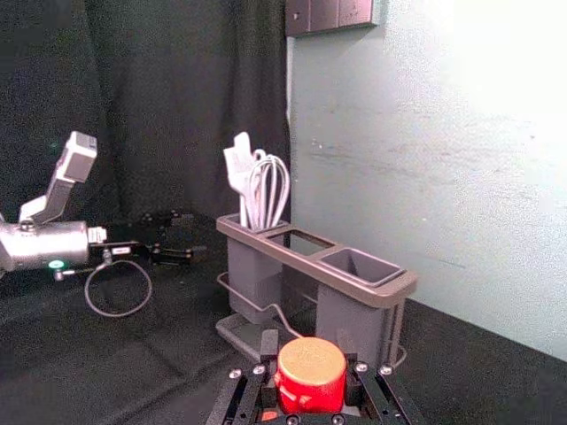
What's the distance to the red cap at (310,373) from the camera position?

about 13 cm

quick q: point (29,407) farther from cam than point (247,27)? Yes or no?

no

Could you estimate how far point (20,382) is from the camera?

about 39 cm

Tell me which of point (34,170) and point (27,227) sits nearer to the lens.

point (27,227)

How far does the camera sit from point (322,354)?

about 14 cm

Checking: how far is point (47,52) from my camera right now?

about 69 cm

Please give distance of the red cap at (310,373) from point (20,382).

about 42 cm

